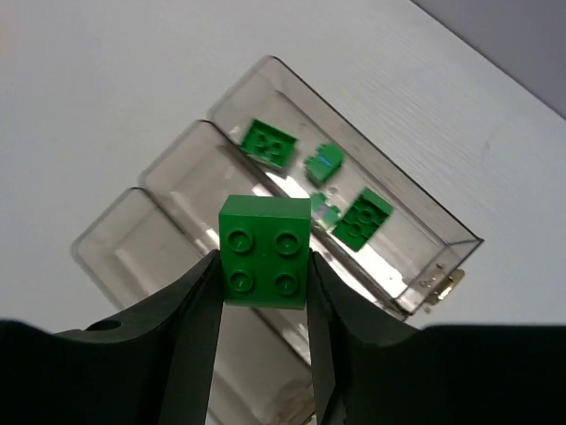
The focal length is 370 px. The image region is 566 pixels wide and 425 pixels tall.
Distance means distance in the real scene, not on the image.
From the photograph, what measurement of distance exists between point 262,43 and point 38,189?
0.904 feet

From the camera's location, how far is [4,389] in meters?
0.03

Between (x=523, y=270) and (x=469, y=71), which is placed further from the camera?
(x=469, y=71)

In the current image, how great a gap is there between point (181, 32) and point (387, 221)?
28.8cm

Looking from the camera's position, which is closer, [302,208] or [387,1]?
[302,208]

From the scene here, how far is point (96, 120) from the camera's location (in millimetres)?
381

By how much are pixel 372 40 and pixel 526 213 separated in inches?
8.61

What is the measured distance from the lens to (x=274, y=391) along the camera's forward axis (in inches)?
12.90

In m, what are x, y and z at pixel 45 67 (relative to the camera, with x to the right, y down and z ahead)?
(-0.257, -0.157, 0.395)

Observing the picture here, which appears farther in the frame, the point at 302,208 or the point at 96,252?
the point at 96,252

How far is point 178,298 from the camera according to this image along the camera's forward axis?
9.2cm

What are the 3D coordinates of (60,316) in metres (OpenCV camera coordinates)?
(-0.219, 0.102, 0.355)

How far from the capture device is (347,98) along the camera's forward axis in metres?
0.36

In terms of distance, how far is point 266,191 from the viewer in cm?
35.4

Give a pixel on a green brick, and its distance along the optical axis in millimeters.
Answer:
(264, 234), 131 millimeters

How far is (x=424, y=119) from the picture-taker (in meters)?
0.35

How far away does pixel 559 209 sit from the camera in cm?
32.8

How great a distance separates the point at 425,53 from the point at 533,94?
10.7cm
